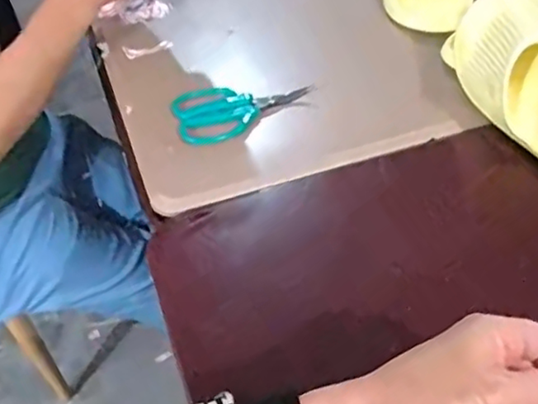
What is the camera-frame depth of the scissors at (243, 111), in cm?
67.4
